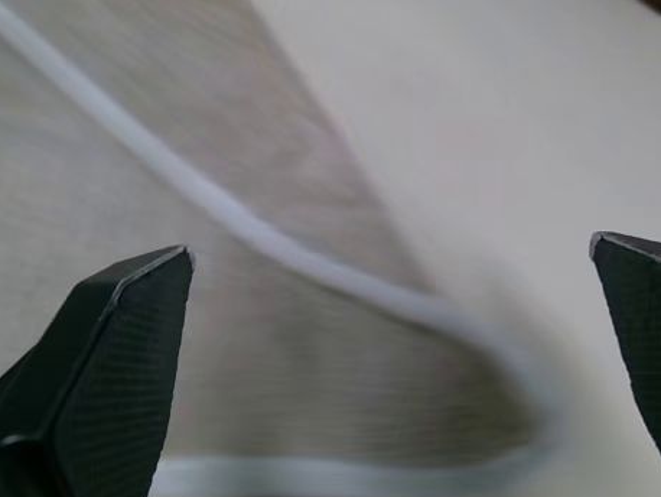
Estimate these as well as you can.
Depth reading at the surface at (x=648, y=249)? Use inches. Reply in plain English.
About 3.5 in from the camera.
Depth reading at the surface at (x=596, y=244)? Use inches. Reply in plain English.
About 4.0 in from the camera.
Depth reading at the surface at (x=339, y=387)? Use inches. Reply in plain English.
About 5.9 in from the camera.
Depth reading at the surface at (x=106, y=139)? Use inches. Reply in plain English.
About 7.3 in from the camera.
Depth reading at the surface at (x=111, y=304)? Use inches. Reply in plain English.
About 2.8 in from the camera.
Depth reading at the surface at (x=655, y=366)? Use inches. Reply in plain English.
About 3.3 in from the camera.
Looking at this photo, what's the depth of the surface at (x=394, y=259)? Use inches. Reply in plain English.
About 7.1 in.
